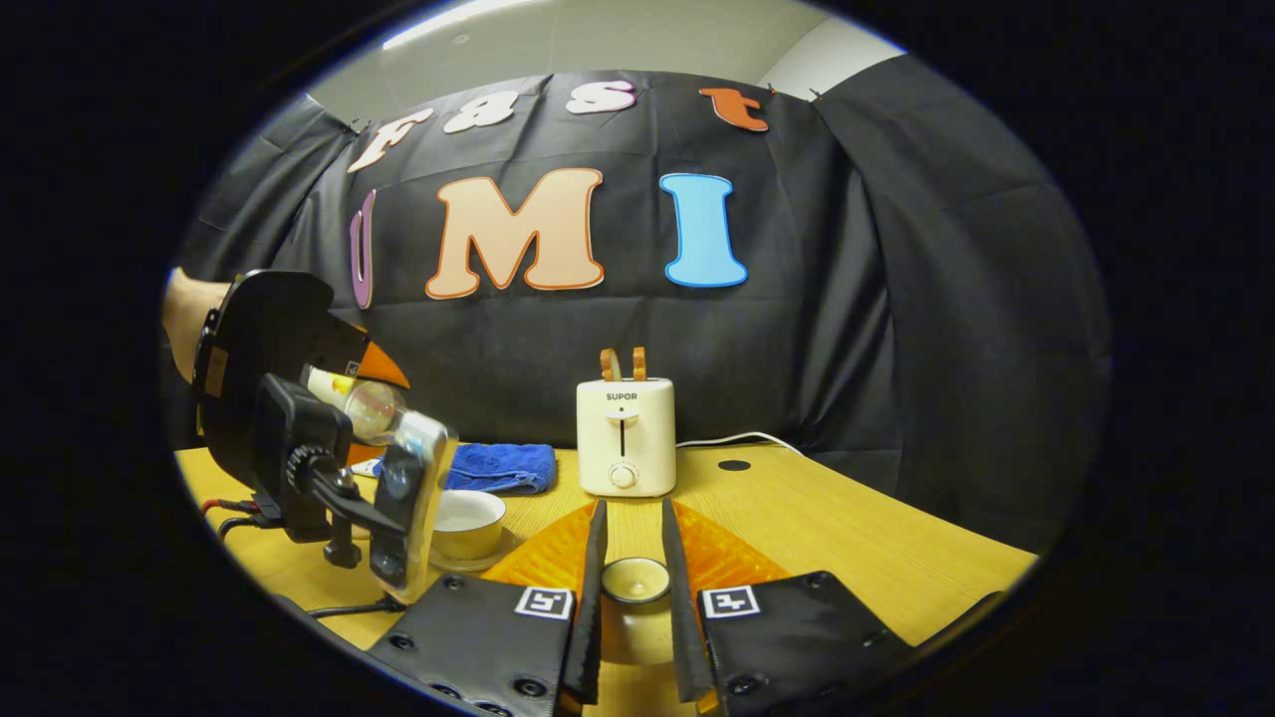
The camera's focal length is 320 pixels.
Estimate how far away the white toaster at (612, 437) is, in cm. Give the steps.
Real size ~ 12.7 cm
Opposite edges: (577, 438), (674, 436)
Apparent size = sqrt((674 - 577)**2 + (438 - 436)**2) = 97 px
Distance = focal length * real size / apparent size = 320 * 12.7 / 97 = 41.9 cm
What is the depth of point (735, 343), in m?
0.62
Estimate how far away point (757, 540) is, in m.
0.26
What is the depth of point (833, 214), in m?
0.59
